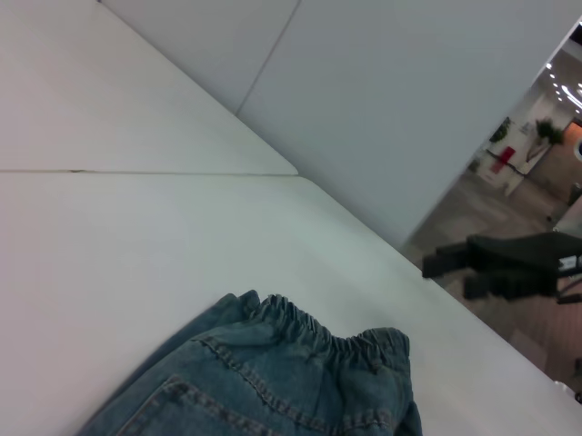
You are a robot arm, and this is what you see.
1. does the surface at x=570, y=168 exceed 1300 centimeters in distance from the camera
No.
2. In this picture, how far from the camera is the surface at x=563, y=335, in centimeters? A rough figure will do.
Approximately 311 centimeters.
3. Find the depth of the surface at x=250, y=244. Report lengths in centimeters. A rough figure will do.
Maybe 59 centimeters.
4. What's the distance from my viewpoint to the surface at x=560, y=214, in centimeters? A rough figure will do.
Maybe 599 centimeters.
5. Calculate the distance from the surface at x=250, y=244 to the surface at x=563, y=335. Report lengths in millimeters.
I get 3045 millimeters.
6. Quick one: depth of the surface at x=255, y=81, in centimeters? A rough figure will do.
Looks like 96 centimeters.
